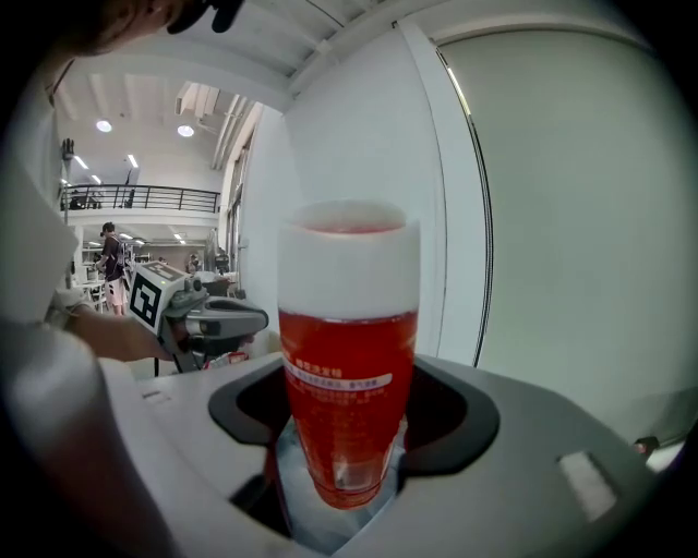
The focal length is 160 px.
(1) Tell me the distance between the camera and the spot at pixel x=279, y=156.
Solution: 109.9 centimeters
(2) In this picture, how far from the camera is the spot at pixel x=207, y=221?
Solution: 461.0 centimeters
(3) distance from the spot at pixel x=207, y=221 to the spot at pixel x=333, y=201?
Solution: 653.4 centimeters
